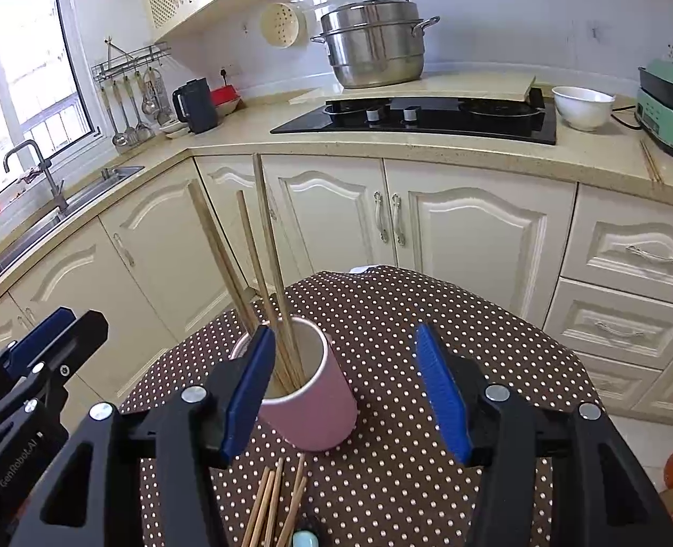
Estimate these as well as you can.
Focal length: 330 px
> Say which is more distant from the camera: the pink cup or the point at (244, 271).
Looks like the point at (244, 271).
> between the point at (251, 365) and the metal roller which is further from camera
I can't answer that: there isn't a metal roller in the photo.
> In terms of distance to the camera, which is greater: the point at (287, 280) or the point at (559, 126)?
The point at (287, 280) is more distant.
